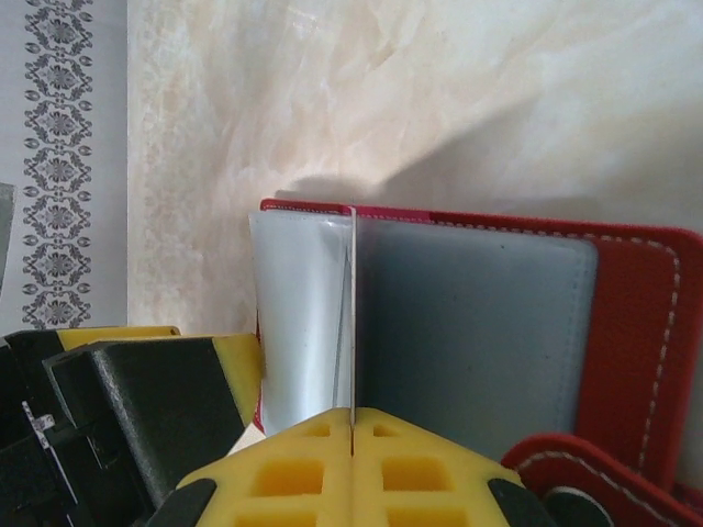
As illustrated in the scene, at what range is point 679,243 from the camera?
69 mm

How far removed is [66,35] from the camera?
0.550 meters

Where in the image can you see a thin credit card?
(353,318)

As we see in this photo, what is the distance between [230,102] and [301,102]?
0.280 ft

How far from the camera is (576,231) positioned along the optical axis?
8.3cm

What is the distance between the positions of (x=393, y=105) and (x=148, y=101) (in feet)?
1.257

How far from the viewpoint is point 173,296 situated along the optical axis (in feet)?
1.118

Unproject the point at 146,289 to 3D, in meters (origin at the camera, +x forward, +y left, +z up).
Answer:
(0.426, 0.203, -0.021)

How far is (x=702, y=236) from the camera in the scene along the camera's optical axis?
0.068 meters

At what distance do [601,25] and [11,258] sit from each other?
62.6cm

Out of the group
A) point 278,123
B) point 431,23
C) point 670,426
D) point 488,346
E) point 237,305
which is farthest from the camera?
point 237,305

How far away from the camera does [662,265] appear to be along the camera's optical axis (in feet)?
0.231

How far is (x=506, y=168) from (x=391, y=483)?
0.230 feet

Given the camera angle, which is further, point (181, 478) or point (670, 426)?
point (181, 478)

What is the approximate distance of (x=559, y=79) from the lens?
0.087 meters

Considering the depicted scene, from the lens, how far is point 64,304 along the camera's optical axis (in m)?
0.538

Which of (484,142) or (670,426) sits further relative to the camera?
(484,142)

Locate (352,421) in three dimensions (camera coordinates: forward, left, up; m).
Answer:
(0.083, 0.000, -0.029)
